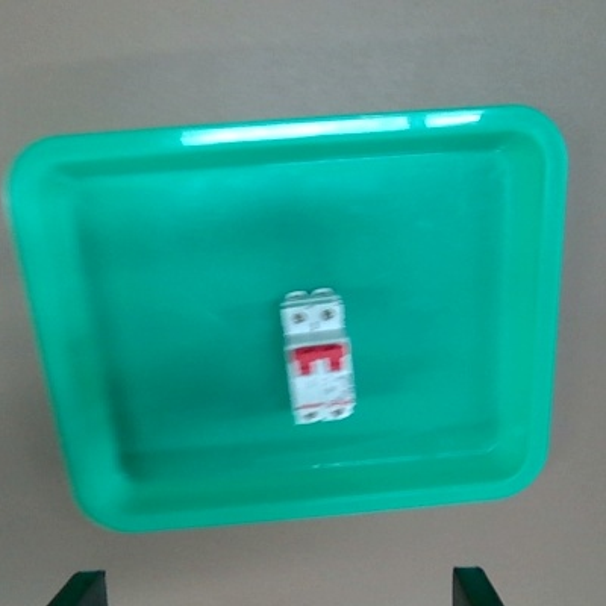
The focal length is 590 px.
Am I right that the green tray is wider than 0.2 m? (Y/N)

Y

In this picture, how far from the camera is the circuit breaker? (Unit: m) Digits only.

0.338

Can you measure the green tray located at (74, 303) to the circuit breaker located at (318, 359)? (Unit: m) Digits only.

0.167

Camera-to-green tray range? (Unit: m) Digits only.

0.378

